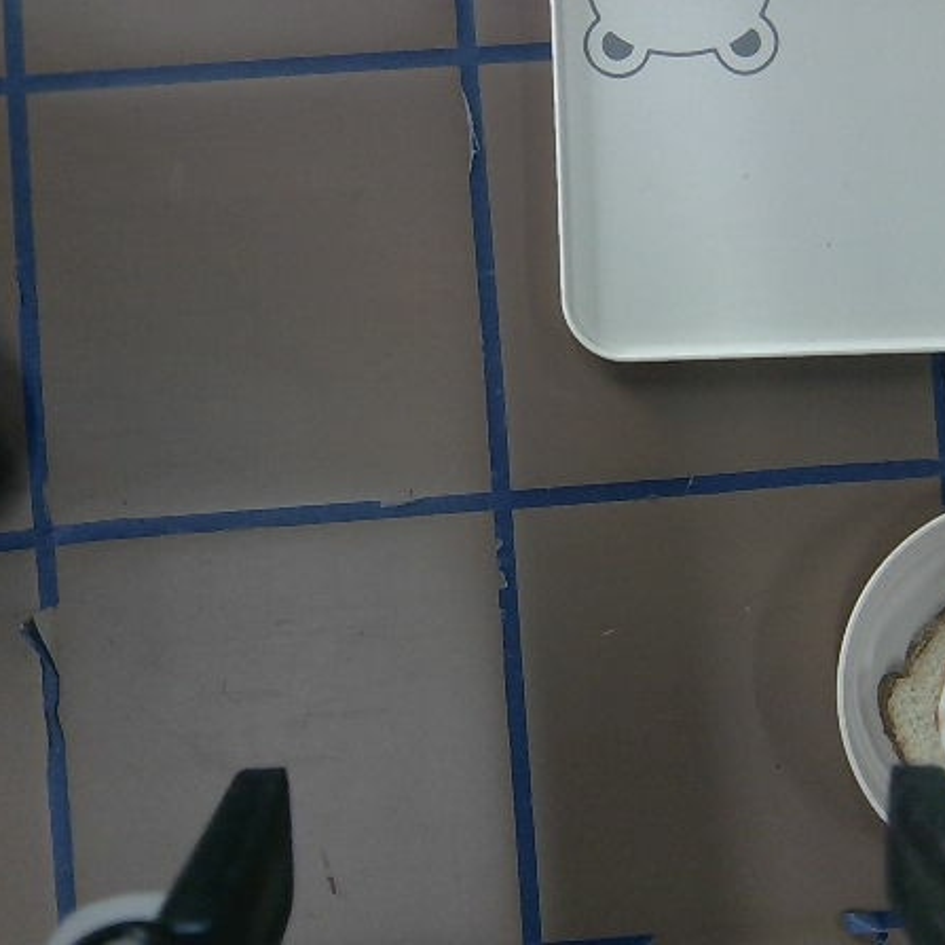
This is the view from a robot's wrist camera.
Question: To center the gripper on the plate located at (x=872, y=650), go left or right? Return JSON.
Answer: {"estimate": "right"}

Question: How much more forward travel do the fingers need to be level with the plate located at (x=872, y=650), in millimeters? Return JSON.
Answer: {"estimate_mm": 347}

